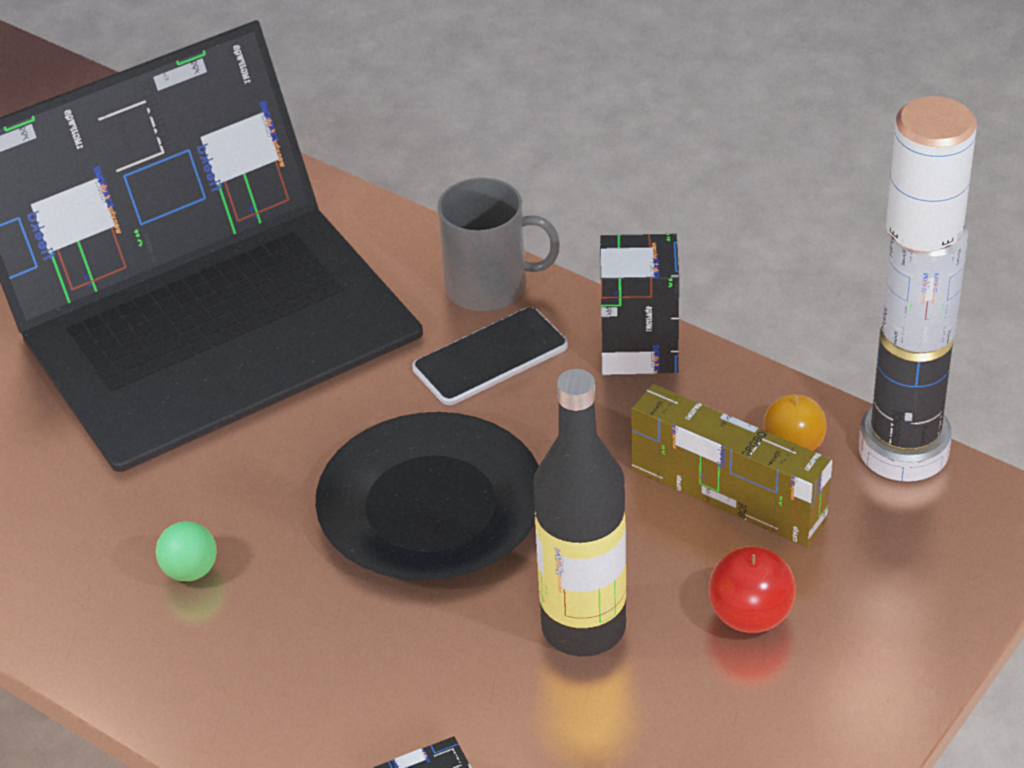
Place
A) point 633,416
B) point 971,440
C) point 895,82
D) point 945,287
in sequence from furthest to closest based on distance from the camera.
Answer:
point 895,82
point 971,440
point 633,416
point 945,287

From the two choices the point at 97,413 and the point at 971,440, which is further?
the point at 971,440

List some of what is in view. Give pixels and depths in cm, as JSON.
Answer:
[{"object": "can", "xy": [909, 394], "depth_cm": 205.5}, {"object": "plate", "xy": [428, 496], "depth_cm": 213.5}]

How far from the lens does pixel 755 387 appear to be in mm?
2226

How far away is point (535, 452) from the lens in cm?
217.6

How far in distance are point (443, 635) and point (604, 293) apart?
0.377 meters

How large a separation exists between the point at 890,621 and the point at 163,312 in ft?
2.665

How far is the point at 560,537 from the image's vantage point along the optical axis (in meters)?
1.891

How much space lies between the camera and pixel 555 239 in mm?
2295

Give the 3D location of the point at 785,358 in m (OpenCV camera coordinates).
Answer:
(0.414, -0.039, 3.427)

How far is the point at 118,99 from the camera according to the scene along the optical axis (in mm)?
2304

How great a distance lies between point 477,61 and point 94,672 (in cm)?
217.7

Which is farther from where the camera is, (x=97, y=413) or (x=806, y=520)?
(x=97, y=413)

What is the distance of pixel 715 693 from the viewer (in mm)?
1960

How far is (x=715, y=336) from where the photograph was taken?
7.482 feet

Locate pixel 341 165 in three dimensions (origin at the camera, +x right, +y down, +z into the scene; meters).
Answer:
(-0.286, -0.367, 3.805)

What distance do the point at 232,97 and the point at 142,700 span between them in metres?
0.689

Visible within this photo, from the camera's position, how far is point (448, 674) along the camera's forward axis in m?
1.987
